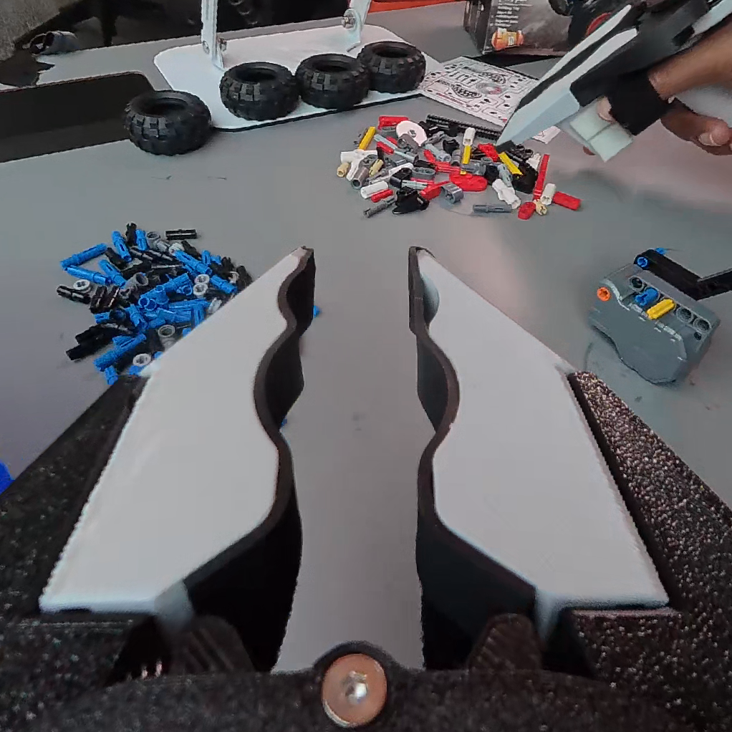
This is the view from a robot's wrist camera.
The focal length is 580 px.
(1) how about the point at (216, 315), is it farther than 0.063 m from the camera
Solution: Yes
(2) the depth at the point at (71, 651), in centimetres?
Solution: About 6.1 cm
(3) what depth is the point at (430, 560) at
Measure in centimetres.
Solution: About 7.9 cm
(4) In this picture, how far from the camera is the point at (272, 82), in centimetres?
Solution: About 38.8 cm
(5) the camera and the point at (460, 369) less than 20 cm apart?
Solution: Yes
